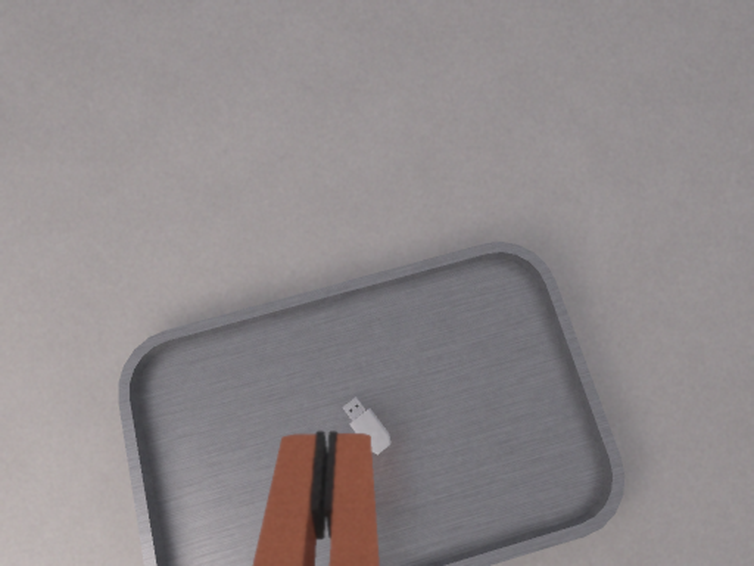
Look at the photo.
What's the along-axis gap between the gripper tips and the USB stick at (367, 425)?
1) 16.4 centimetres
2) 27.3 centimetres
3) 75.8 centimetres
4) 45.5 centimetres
1)
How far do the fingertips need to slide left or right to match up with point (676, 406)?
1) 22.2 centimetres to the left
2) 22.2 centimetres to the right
2)
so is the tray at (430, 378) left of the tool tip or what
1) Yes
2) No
2)
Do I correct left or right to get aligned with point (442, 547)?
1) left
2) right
2)
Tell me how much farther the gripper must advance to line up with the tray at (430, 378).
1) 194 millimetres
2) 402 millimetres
1)
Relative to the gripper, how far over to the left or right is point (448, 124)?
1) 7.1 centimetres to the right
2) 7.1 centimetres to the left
1)
